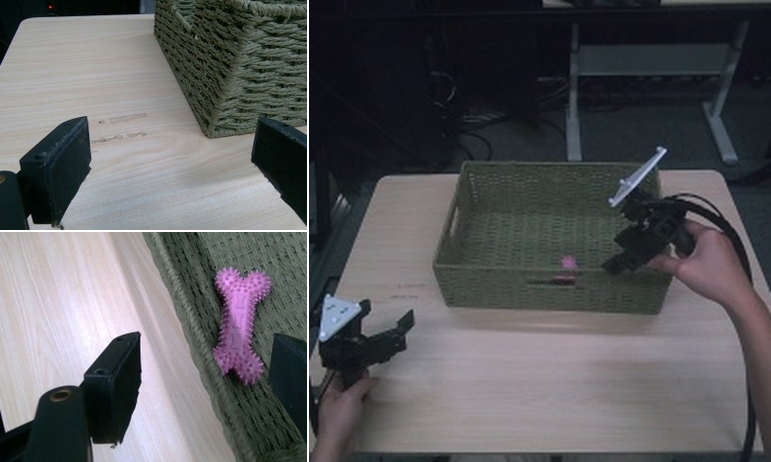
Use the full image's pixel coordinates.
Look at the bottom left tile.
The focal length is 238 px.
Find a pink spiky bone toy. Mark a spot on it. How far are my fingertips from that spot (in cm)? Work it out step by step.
Where the fingertips would meet: at (201, 344), depth ≈ 11.2 cm
Pink spiky bone toy: at (241, 328), depth ≈ 23.2 cm
Ahead = object depth − fingertip depth = 23.2 − 11.2 = 12.0 cm
Right of the fingertips ≈ 4.8 cm
Down from the fingertips ≈ -0.9 cm
Total distance = √(ahead² + right² + down²) = √(12.0² + 4.8² + (-0.9)²) = 13.0 cm
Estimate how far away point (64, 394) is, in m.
0.068
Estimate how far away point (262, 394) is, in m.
0.243
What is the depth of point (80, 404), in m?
0.063
